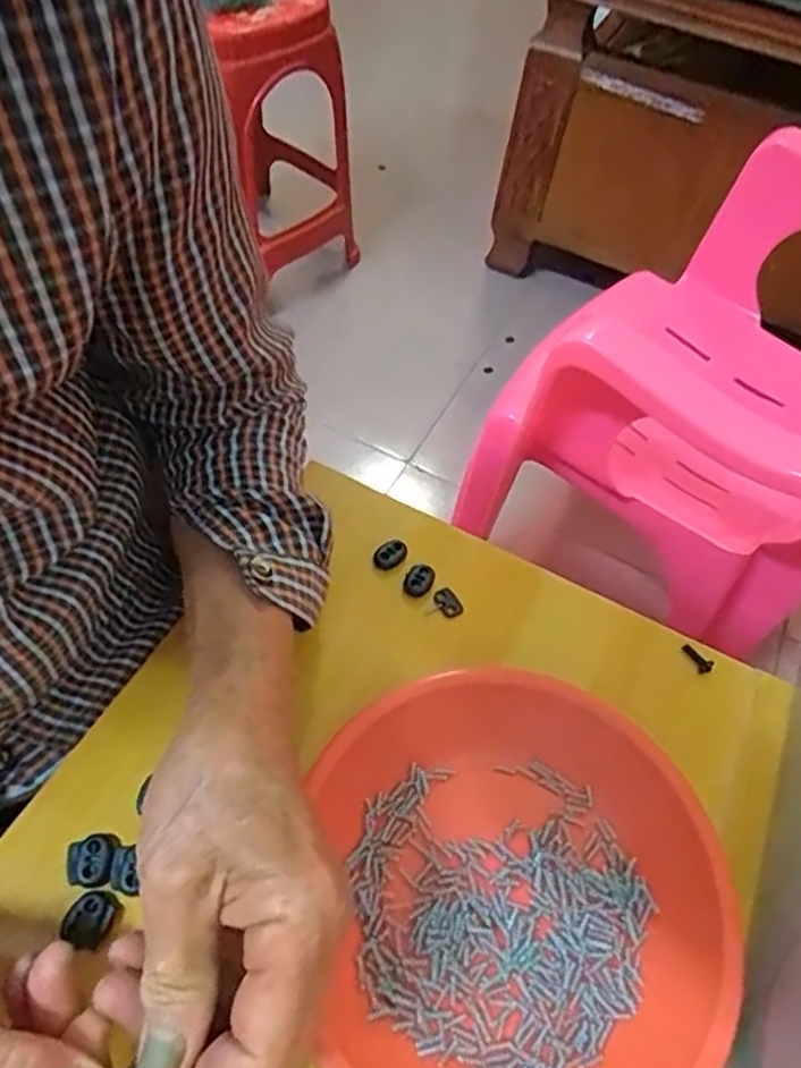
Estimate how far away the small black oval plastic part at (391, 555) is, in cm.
43.3
